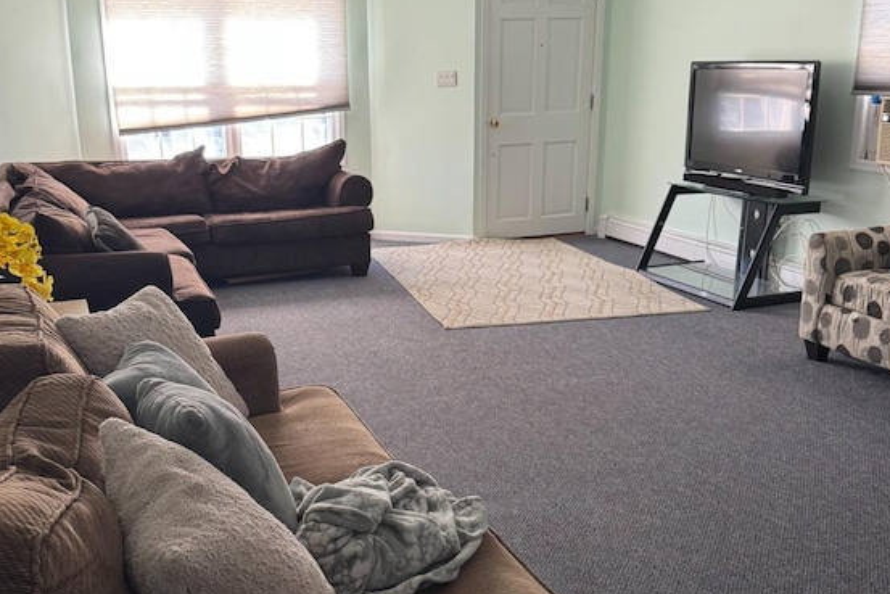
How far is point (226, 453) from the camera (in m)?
1.697
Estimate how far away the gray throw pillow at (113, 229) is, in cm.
447.3
